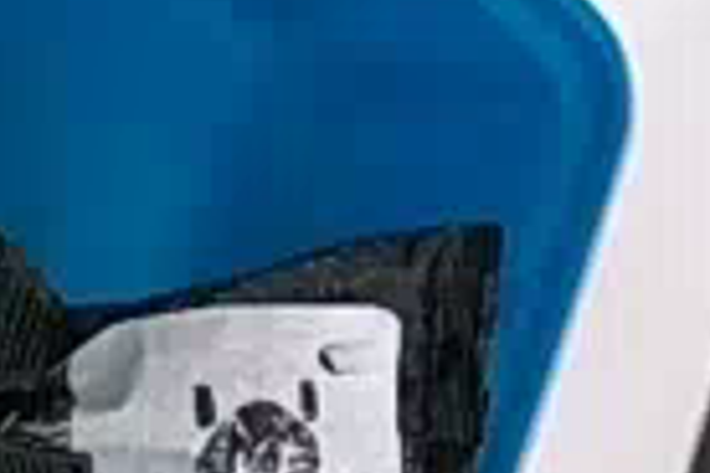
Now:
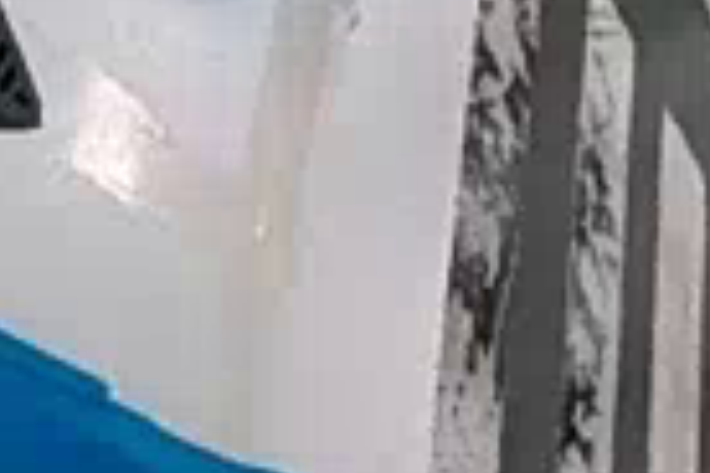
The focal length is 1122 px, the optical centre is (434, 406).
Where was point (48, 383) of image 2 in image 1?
out of view
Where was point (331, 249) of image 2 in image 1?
out of view
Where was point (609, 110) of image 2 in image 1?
out of view
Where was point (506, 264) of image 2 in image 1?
out of view
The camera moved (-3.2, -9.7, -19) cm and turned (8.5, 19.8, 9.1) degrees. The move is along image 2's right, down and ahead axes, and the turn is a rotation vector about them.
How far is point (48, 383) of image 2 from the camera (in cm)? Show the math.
Match in image 1: out of view, so can't triangulate
Depth ≈ 33.7 cm
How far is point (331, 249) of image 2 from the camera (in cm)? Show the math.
Match in image 1: out of view, so can't triangulate
Depth ≈ 60.9 cm
